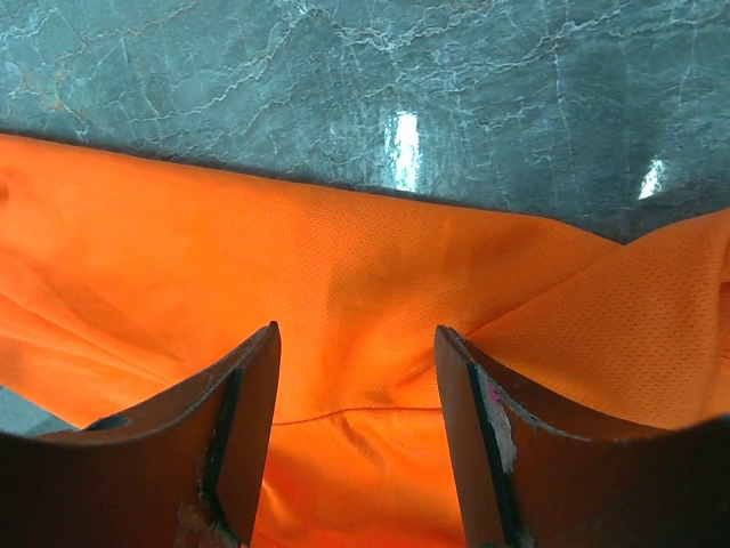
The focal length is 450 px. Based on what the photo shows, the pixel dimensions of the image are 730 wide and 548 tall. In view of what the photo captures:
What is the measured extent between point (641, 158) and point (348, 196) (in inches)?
3.75

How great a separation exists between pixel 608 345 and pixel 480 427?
0.167ft

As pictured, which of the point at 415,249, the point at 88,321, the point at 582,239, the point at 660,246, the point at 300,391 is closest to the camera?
the point at 660,246

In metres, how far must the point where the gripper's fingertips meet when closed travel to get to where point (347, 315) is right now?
0.029

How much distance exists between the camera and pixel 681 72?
0.118 meters

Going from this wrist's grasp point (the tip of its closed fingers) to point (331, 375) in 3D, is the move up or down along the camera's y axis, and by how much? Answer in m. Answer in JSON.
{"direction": "down", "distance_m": 0.022}

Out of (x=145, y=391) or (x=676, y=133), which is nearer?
(x=676, y=133)

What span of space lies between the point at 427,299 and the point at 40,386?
1.086ft

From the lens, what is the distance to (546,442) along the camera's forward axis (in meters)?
0.062

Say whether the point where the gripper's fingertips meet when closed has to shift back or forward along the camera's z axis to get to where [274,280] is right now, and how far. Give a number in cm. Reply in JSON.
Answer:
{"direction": "forward", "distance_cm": 4.1}

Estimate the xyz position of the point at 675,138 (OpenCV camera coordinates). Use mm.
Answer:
(88, -38, 124)

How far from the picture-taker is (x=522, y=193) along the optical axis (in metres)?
0.146

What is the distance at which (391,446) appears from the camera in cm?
18.9

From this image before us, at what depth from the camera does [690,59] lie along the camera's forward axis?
0.382 feet

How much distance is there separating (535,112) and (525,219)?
0.109 feet

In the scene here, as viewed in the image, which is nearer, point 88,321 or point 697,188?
point 697,188

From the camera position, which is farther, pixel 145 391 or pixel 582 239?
pixel 145 391

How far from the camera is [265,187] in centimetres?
18.1

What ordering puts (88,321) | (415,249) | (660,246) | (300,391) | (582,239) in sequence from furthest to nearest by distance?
(88,321), (300,391), (415,249), (582,239), (660,246)

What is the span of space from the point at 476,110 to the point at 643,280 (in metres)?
0.072

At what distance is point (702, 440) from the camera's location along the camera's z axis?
0.038 m

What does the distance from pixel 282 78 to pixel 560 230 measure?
11.5cm

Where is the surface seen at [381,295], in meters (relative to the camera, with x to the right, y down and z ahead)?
(0.007, 0.008, 0.169)

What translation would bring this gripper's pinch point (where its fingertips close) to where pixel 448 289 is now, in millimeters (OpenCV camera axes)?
(32, -16, 9)

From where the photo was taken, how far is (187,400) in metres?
0.087

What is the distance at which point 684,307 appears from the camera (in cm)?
11.0

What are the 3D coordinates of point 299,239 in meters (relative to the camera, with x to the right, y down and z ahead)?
(-0.025, -0.014, 0.177)
